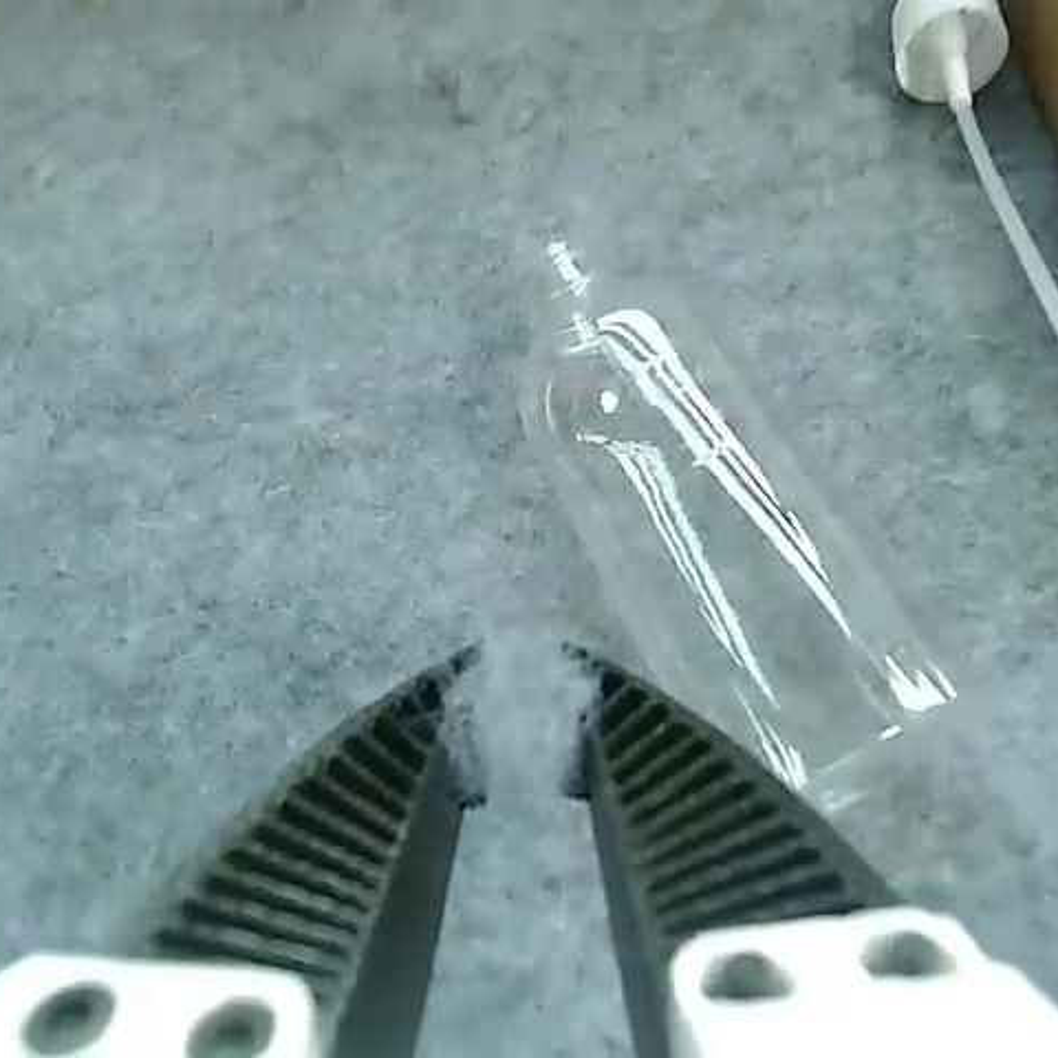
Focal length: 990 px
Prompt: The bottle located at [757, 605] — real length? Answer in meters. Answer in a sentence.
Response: It's about 0.109 meters long.

